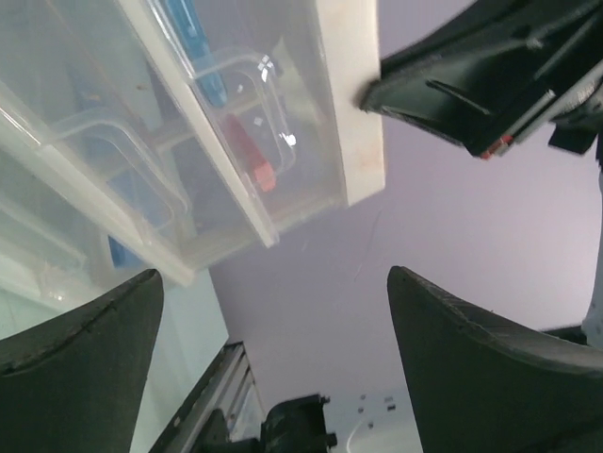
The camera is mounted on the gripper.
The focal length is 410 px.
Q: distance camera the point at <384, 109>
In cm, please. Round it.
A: The camera is separated from the point at <384, 109> by 21 cm.
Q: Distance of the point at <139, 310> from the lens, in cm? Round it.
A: The distance from the camera to the point at <139, 310> is 12 cm.
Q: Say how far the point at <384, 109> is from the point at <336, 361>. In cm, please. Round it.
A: Measured point to point, the point at <384, 109> and the point at <336, 361> are 60 cm apart.
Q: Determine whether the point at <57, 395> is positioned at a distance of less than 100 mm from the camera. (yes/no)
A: Yes.
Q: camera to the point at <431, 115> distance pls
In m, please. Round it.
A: Relative to the camera, the point at <431, 115> sits at a depth of 0.23 m.
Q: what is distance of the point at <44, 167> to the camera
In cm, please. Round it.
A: The point at <44, 167> is at a depth of 17 cm.
